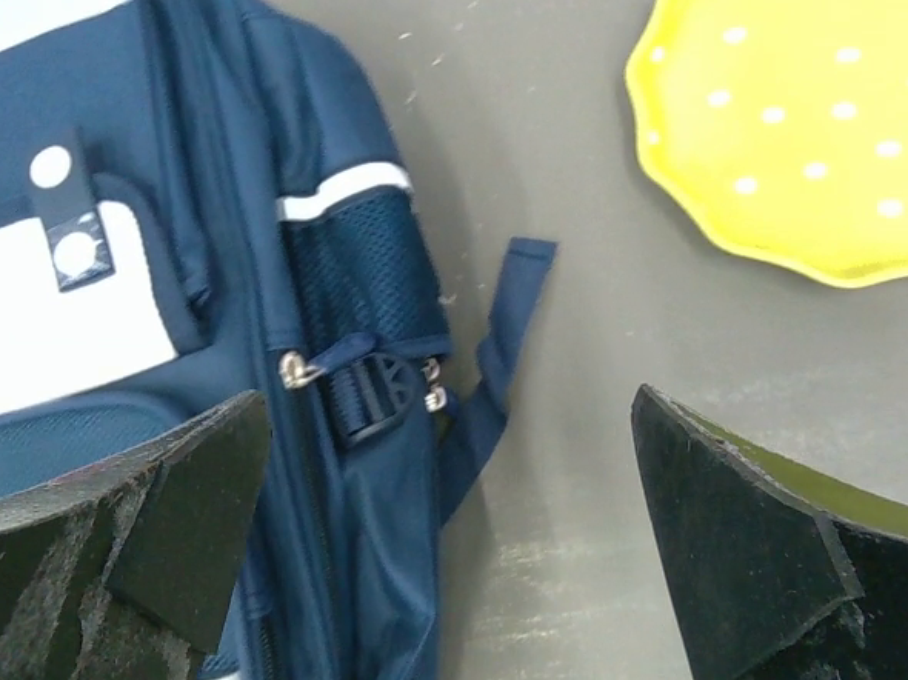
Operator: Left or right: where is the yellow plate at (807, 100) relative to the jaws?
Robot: Right
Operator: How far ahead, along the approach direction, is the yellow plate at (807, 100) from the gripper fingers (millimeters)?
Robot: 180 mm
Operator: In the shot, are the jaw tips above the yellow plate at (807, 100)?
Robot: No
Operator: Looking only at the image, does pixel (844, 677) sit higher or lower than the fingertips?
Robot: Lower
